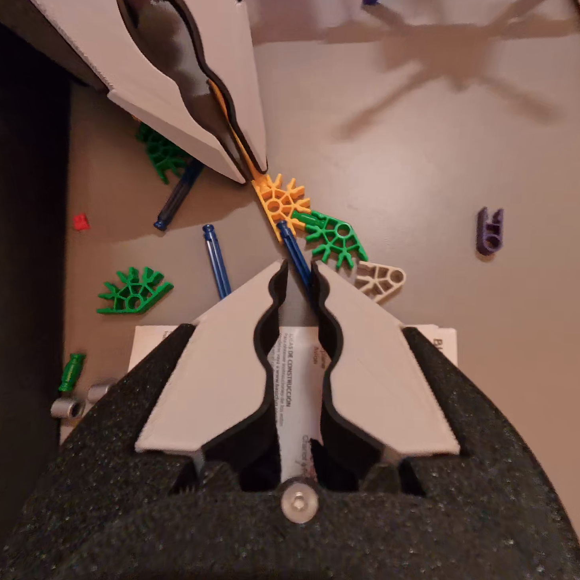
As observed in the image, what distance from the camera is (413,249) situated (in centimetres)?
16.0

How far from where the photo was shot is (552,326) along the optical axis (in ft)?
0.48

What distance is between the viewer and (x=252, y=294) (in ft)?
0.36

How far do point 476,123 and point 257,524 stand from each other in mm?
209

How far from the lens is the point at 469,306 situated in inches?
5.95

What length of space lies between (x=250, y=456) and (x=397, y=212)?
0.14 m

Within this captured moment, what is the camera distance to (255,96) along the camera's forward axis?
0.14 meters

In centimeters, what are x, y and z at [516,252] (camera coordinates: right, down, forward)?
(11.4, -1.8, 15.5)

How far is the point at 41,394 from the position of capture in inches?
5.90

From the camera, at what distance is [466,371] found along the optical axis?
14.4 centimetres

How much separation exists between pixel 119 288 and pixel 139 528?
0.14 m

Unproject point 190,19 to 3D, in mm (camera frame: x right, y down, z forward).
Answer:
(-36, -100, 124)

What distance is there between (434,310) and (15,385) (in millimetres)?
194

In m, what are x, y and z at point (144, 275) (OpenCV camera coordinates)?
(-0.072, -0.007, 0.163)

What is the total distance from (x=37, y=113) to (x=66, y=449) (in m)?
0.20

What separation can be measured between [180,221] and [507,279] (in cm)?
16.9

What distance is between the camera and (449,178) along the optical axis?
168 millimetres

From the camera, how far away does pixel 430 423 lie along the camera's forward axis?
0.07 meters
